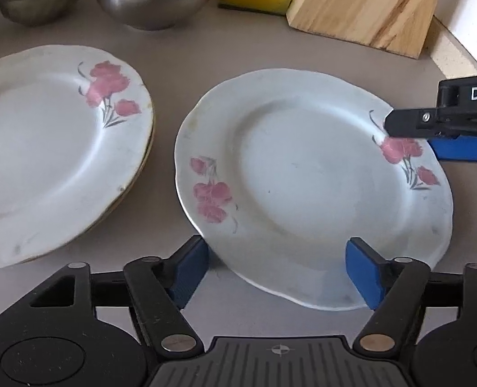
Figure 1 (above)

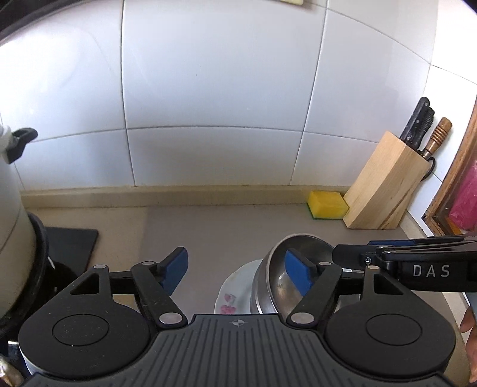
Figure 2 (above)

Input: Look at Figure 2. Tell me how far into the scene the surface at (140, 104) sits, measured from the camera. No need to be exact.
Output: 33 cm.
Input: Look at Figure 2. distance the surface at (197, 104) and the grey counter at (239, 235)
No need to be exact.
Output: 24 cm.
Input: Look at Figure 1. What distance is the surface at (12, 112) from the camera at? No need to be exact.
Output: 19 cm.
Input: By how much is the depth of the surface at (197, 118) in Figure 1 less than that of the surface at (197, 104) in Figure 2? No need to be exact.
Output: 15 cm.
